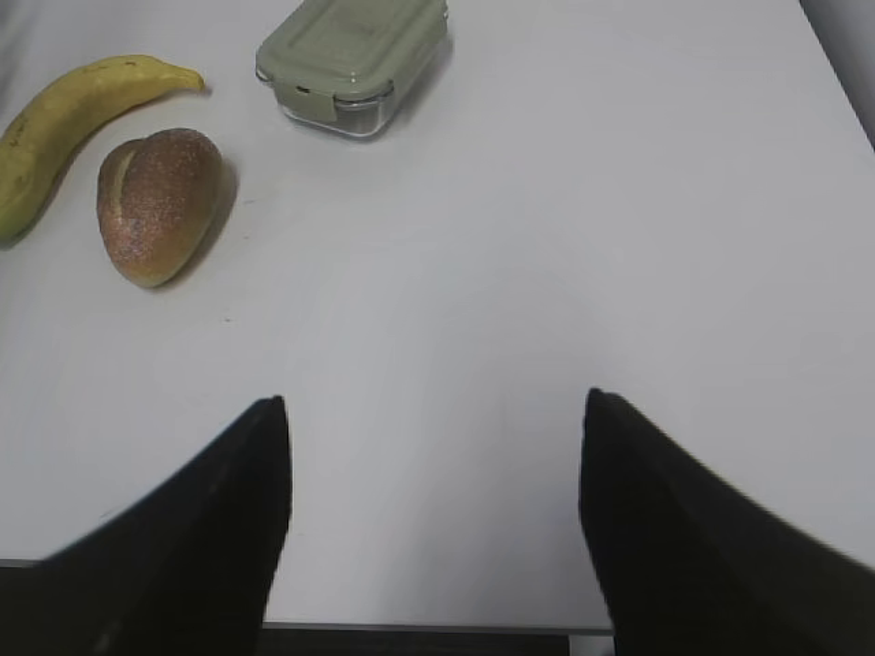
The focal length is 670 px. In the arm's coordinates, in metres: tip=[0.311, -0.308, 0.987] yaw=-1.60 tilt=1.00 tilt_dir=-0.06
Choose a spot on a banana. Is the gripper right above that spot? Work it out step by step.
Banana: pixel (37, 146)
Where the gripper would land: (398, 623)
Gap right in the image ≈ -0.245 m
Gap up in the image ≈ 0.291 m
Image right, in the arm's axes = (cos(yaw), sin(yaw)) = (cos(-1.60), sin(-1.60)) = (-0.029, -1.000)
Image up, in the arm's axes = (-sin(yaw), cos(yaw)) = (1.000, -0.029)
Move = gap right × image right + gap up × image up = -0.245 × (-0.029, -1.000) + 0.291 × (1.000, -0.029) = (0.298, 0.237) m
Target = tip + move = (0.311, -0.308) + (0.298, 0.237) = (0.609, -0.071) m
Distance to move = √(0.298² + 0.237²) = 0.381 m
Lined up (within 0.02 m)? 0.381 ≥ 0.02, so no
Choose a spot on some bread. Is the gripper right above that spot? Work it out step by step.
Bread: pixel (159, 181)
Where the gripper would land: (398, 623)
Gap right in the image ≈ -0.143 m
Gap up in the image ≈ 0.227 m
Image right, in the arm's axes = (cos(yaw), sin(yaw)) = (cos(-1.60), sin(-1.60)) = (-0.029, -1.000)
Image up, in the arm's axes = (-sin(yaw), cos(yaw)) = (1.000, -0.029)
Move = gap right × image right + gap up × image up = -0.143 × (-0.029, -1.000) + 0.227 × (1.000, -0.029) = (0.231, 0.136) m
Target = tip + move = (0.311, -0.308) + (0.231, 0.136) = (0.542, -0.172) m
Distance to move = √(0.231² + 0.136²) = 0.268 m
Lined up (within 0.02 m)? 0.268 ≥ 0.02, so no
